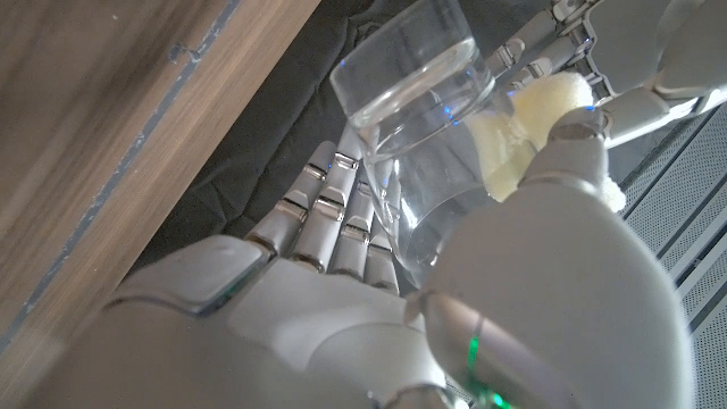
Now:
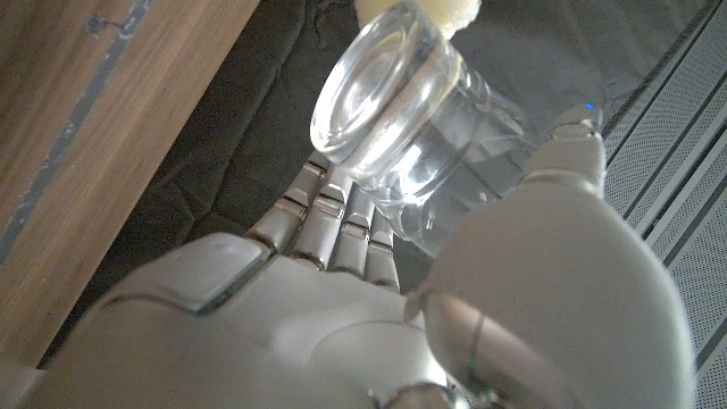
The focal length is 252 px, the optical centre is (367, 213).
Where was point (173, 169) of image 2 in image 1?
[212, 174]
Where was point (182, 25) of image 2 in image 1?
[240, 48]
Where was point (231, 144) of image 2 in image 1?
[266, 154]
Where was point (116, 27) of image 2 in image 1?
[191, 53]
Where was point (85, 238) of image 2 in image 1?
[133, 233]
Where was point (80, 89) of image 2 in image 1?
[154, 105]
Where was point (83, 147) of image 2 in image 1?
[147, 154]
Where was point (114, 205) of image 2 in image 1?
[159, 204]
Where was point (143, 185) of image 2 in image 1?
[185, 187]
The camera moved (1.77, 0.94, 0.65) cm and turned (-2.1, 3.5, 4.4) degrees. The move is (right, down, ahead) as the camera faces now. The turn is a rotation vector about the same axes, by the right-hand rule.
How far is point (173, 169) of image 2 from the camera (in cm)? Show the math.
In image 1: (212, 174)
Lens distortion: small
With the camera's turn undone = (212, 174) rotated by (2.1, -3.5, -4.4) degrees = (186, 176)
Shift in x = 186 - 173 = 13 px
Pixels from centre = 186 - 367 = -181 px
Depth = (focal length × move right - pixels from centre × move ahead) / shift = (252 × 1.77 - (-181) × 0.65) / 13 = (446.04 - (-117.65)) / 13 = 563.69 / 13 = 43.4 cm
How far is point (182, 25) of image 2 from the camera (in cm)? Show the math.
In image 1: (240, 48)
Lens distortion: small, but non-square pixels can throw off triangulation
Estimated depth ≈ 24.9 cm
